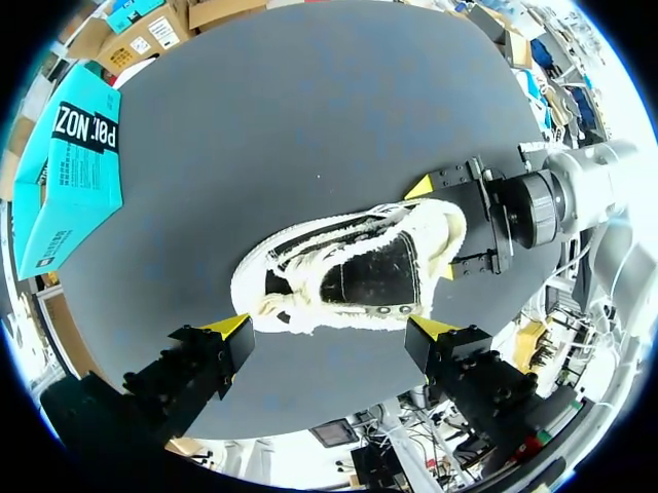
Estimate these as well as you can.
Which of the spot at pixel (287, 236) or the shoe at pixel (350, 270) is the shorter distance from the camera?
shoe at pixel (350, 270)
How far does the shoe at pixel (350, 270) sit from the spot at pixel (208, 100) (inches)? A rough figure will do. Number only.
11
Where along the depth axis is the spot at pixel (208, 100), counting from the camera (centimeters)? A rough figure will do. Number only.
20
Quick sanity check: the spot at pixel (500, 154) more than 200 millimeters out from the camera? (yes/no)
yes
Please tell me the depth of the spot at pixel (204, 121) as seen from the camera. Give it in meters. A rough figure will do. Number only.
0.21
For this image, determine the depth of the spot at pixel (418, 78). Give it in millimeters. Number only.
235
